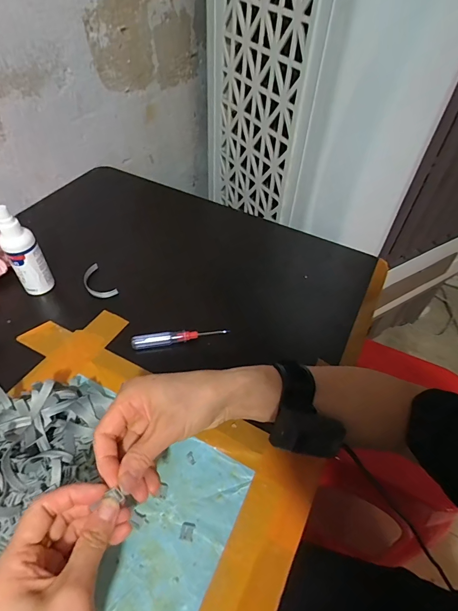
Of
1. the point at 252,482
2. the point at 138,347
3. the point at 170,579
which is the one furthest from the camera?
the point at 138,347

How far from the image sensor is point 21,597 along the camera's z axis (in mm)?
210

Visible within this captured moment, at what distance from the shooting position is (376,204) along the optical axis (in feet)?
2.233

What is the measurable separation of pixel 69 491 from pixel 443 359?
4.641ft

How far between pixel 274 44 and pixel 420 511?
0.839 m

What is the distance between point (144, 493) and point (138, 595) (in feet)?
0.281

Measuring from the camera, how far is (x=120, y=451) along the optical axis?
0.306 metres

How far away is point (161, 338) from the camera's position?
441 millimetres

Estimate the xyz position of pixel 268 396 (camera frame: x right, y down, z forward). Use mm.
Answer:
(37, 86, 331)

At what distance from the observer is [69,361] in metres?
0.422

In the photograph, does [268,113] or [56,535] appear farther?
[268,113]

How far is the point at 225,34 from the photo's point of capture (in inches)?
28.32

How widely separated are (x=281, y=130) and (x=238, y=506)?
63.1cm

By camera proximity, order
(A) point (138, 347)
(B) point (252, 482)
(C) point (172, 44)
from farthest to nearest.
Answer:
(C) point (172, 44), (A) point (138, 347), (B) point (252, 482)

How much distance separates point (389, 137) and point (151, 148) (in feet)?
1.832

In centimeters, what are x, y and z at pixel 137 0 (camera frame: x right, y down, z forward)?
(-17.3, -57.5, 66.6)

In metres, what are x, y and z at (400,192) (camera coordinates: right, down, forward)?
(0.305, -0.201, 0.629)

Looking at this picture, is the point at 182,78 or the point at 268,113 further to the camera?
the point at 182,78

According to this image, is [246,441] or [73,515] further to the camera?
[246,441]

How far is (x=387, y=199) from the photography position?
65.0 centimetres

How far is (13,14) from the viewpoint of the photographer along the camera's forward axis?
0.498m

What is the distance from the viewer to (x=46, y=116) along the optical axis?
23.52 inches

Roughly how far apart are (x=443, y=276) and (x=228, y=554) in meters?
1.115
